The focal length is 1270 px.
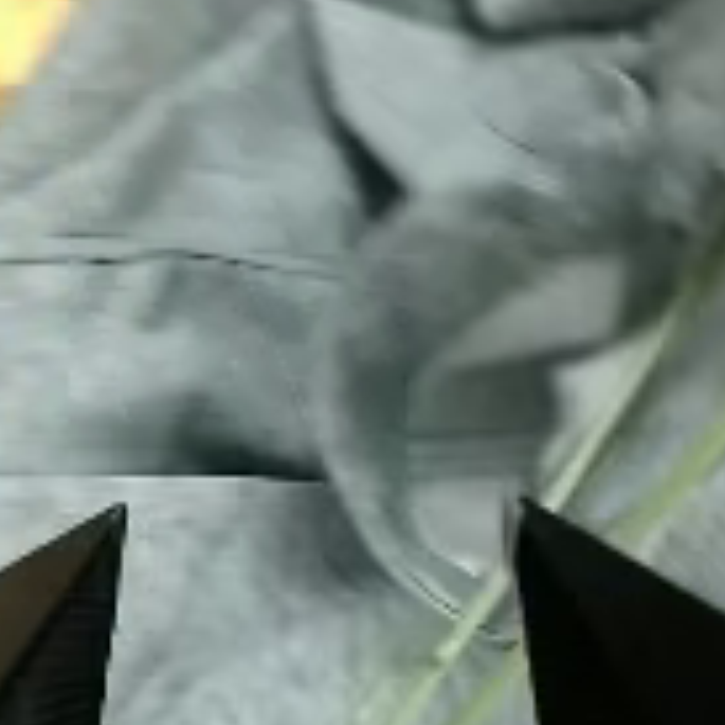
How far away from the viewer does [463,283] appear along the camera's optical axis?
37.7 cm

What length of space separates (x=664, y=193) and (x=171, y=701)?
0.682 feet

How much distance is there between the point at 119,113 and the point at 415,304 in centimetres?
10.0

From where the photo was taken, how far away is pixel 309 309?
350 mm

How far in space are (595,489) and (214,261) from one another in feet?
0.423

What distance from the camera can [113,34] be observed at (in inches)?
14.15

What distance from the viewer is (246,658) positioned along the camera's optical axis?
303mm

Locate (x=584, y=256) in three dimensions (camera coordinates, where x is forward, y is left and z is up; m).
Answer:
(0.388, -0.067, 0.032)

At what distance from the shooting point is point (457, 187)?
0.384 meters

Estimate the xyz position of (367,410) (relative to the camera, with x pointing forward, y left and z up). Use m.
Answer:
(0.353, -0.001, -0.013)

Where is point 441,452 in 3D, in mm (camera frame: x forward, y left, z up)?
(361, -22, -25)

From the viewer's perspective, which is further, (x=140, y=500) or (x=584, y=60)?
(x=584, y=60)

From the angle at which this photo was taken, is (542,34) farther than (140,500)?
Yes

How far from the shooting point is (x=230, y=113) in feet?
1.197

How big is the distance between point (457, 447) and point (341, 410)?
0.039 metres

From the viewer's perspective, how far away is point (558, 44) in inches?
16.08

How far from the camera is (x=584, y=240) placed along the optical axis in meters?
0.389

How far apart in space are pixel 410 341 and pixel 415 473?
41 mm

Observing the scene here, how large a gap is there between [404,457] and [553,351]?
0.202ft

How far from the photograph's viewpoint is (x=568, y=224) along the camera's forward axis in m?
0.389
